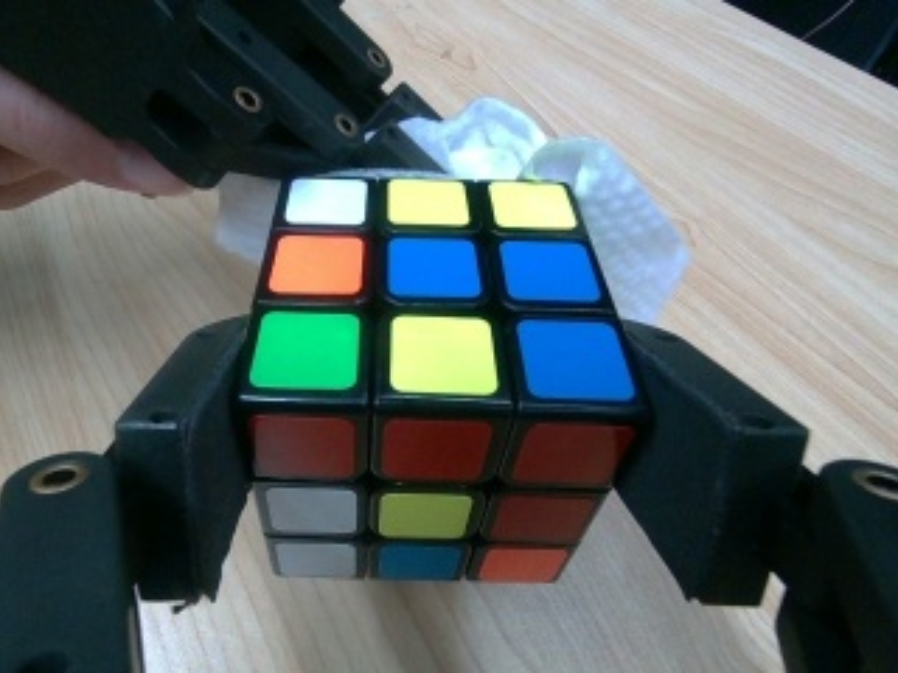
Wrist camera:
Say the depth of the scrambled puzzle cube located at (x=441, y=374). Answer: ~7.8 cm
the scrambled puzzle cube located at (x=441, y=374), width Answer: ~5.1 cm
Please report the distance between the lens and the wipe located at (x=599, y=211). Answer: ~12.9 cm
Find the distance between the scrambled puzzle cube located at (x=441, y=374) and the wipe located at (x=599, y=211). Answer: ~7.2 cm
